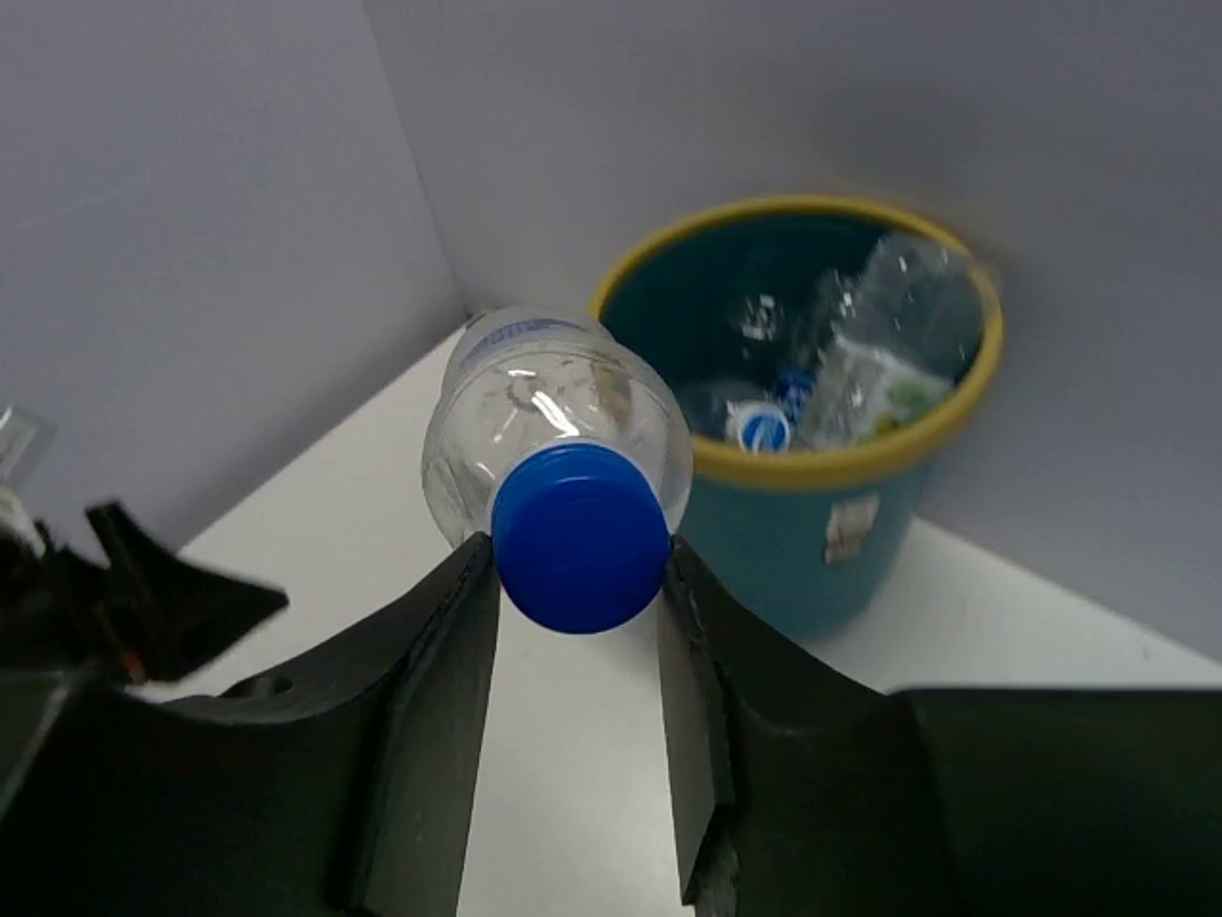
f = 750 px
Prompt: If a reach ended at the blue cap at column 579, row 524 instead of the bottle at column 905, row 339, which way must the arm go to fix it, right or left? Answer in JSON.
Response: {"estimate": "right"}

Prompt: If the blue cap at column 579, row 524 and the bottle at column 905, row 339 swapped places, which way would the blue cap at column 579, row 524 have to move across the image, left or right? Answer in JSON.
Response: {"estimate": "right"}

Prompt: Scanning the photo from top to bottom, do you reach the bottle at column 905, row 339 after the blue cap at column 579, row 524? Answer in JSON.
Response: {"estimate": "no"}

